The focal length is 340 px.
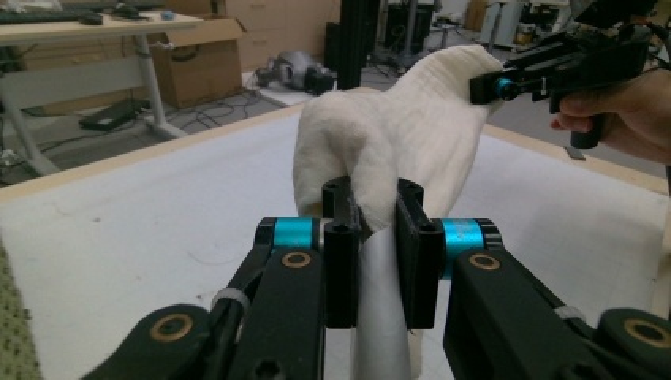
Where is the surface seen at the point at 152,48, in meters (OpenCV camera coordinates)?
(-1.107, -0.856, 2.075)

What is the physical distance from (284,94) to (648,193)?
7.562 ft

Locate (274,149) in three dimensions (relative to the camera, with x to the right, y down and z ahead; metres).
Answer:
(-0.083, -0.054, 0.475)

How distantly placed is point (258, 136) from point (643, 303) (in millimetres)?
461

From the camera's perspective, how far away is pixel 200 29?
208.4 centimetres

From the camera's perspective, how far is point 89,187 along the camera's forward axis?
1.236 ft

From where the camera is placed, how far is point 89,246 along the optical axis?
0.302 meters

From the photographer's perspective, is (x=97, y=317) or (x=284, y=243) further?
(x=97, y=317)

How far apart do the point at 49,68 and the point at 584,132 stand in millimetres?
1901

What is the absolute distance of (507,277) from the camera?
63 mm

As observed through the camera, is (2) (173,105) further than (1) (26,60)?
Yes

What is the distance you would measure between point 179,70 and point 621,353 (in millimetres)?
2426

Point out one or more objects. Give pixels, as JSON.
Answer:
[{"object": "fabric", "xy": [396, 143]}]

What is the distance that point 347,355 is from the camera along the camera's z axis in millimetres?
228

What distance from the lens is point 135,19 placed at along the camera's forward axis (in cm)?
133.1

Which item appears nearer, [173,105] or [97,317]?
[97,317]

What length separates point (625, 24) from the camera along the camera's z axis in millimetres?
262

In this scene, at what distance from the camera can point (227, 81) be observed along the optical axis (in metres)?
2.404
